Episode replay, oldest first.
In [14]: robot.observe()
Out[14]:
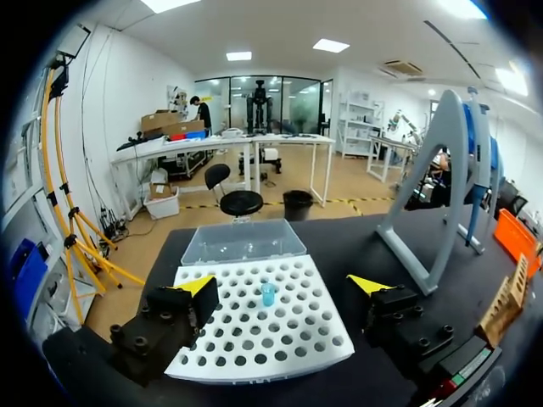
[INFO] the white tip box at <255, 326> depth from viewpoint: 11 cm
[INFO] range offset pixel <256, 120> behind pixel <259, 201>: 135 cm
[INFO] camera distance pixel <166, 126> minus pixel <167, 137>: 62 cm
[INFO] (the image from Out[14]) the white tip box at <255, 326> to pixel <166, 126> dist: 303 cm
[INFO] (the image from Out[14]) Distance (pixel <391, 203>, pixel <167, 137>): 289 cm
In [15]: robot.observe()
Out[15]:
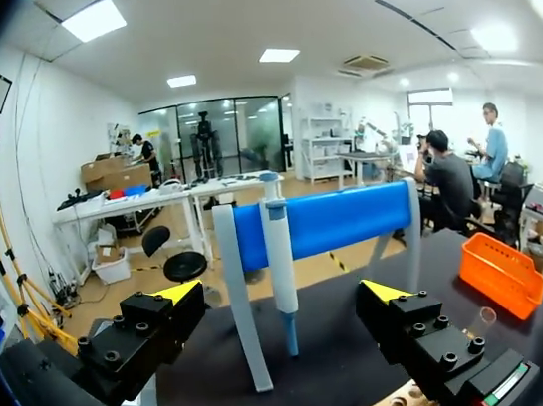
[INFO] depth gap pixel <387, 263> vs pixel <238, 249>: 29 cm
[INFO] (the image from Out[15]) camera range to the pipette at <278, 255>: 20 cm
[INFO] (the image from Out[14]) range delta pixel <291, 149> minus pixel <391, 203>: 251 cm
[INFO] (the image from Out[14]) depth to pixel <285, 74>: 428 cm
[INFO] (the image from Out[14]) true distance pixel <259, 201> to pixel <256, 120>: 197 cm
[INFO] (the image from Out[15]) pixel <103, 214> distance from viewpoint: 138 cm
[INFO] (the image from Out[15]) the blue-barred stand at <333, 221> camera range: 24 cm
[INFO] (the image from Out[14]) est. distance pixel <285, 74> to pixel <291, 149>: 249 cm
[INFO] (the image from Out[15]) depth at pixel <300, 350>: 30 cm
